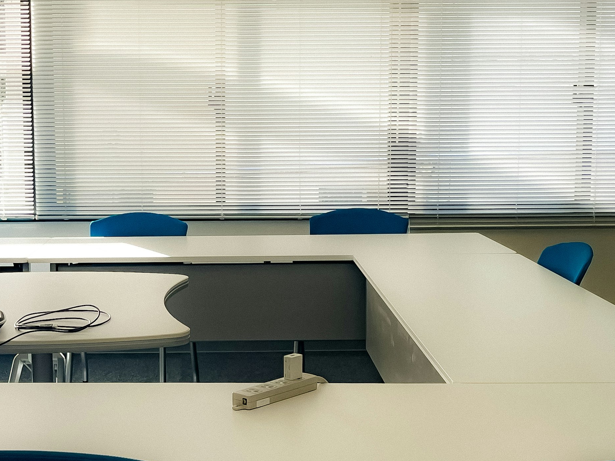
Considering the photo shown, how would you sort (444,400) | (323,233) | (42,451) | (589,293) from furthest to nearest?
(323,233) > (589,293) > (444,400) > (42,451)

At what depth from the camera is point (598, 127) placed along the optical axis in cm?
555

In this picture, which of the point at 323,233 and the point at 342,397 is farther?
the point at 323,233

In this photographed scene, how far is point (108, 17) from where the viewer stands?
513 centimetres

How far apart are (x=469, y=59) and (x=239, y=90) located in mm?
1428

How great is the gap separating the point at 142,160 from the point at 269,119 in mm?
832

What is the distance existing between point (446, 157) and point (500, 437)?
3908 mm

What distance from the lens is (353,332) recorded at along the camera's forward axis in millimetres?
3874

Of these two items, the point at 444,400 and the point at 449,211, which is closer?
the point at 444,400

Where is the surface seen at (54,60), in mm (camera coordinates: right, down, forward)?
(-1554, -1046, 5113)

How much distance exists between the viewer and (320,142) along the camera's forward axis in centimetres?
537

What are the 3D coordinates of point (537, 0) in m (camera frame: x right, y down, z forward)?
(1.39, -1.40, 5.42)

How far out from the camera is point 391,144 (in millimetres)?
5430

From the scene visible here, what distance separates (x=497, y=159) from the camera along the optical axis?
18.1 ft

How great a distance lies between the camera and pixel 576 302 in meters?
2.96

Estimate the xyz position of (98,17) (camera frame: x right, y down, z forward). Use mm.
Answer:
(-1277, -1307, 5121)

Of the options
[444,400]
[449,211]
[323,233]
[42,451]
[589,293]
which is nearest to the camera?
[42,451]

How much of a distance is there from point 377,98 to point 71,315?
10.4 ft

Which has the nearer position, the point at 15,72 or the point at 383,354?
the point at 383,354

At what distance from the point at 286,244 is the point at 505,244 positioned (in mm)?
2024

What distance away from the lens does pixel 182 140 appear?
17.3 feet

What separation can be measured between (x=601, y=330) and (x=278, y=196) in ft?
9.87

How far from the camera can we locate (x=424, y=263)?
3680mm
